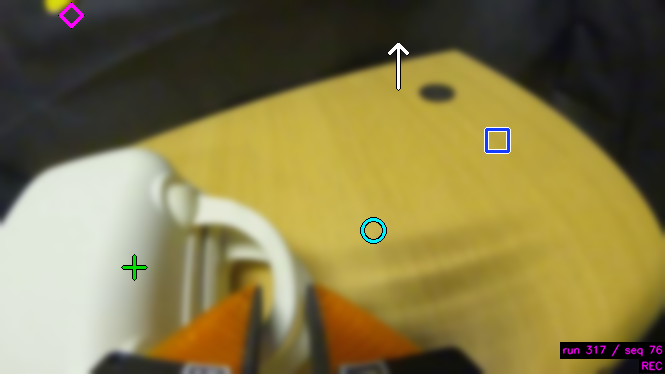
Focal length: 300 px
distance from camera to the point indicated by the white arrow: 423 millimetres
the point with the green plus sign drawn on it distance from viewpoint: 116 millimetres
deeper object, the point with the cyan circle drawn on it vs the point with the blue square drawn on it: The point with the blue square drawn on it
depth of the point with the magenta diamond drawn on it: 228 millimetres
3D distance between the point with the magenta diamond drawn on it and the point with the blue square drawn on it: 644 millimetres
